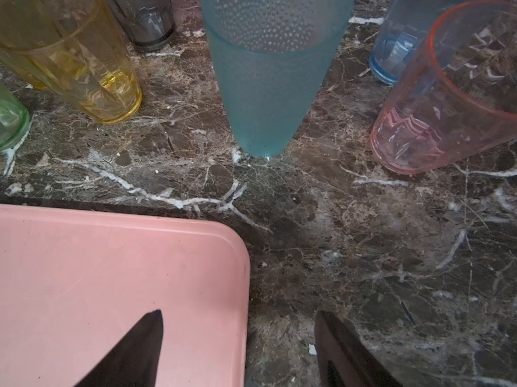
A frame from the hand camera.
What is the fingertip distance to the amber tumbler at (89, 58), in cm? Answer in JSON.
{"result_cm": 20.2}
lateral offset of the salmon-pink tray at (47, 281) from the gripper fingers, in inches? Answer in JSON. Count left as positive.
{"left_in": 6.4}
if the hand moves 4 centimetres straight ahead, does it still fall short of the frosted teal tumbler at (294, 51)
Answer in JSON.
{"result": true}
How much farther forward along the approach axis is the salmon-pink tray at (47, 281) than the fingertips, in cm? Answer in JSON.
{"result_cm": 7.9}
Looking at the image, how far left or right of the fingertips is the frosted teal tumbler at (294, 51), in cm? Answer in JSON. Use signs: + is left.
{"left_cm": -2.9}
